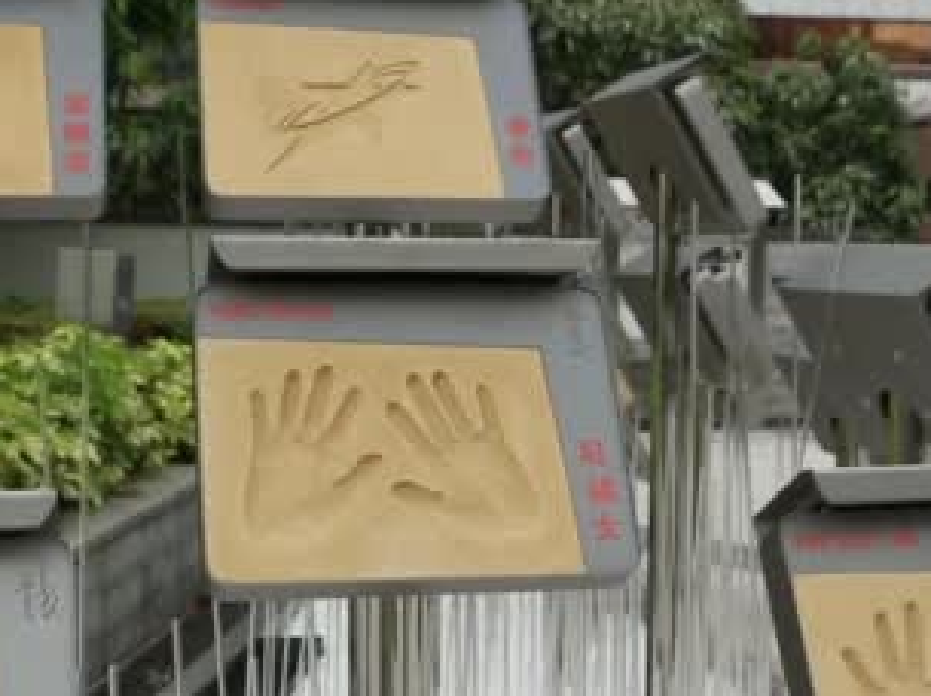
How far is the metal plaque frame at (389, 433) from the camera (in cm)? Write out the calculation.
Opposite edges: (197, 433), (623, 433)
Real span ≈ 24.0 cm
Span in the image = 623 - 197 = 426 px
Focal length ≈ 1610 px
Depth = focal length * real span / span in the image = 1610 * 24.0 / 426 = 90.7 cm
